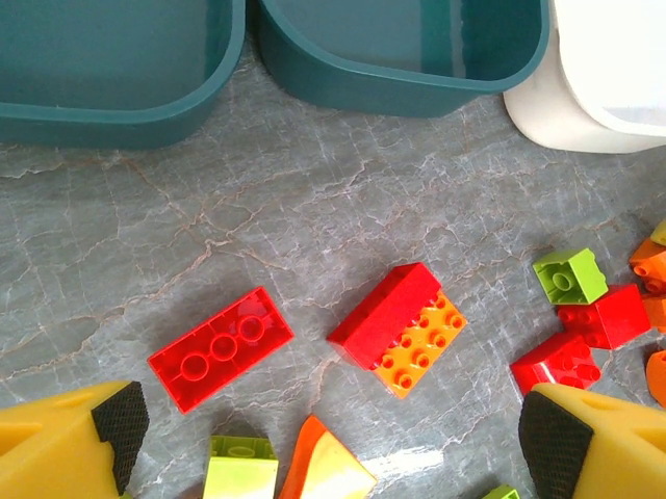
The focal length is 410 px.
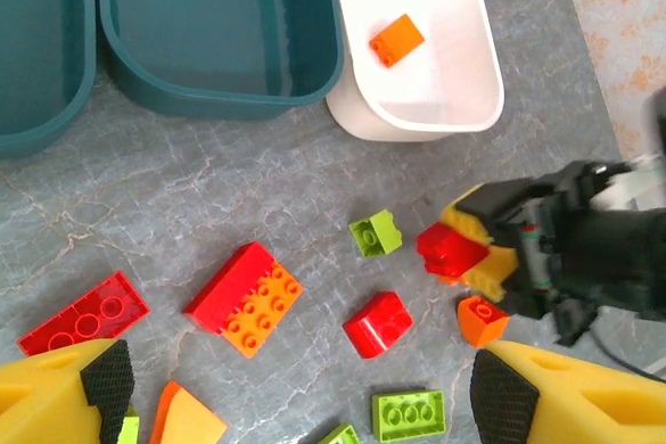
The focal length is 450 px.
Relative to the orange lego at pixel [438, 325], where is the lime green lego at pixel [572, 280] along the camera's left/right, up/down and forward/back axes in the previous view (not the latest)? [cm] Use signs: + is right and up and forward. 9.1, 2.6, 1.6
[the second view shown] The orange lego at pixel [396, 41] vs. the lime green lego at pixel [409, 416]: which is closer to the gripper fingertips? lime green lego
